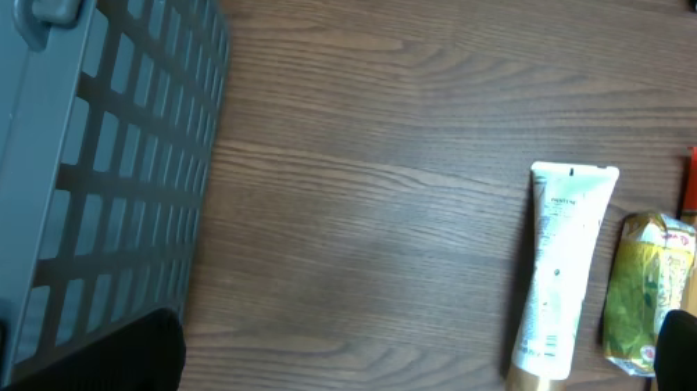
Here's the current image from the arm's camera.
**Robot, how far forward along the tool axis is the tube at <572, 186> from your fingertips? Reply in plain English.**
That'd be 11.1 in.

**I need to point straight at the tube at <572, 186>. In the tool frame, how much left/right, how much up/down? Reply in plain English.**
Move 5.5 in right and 4.4 in down.

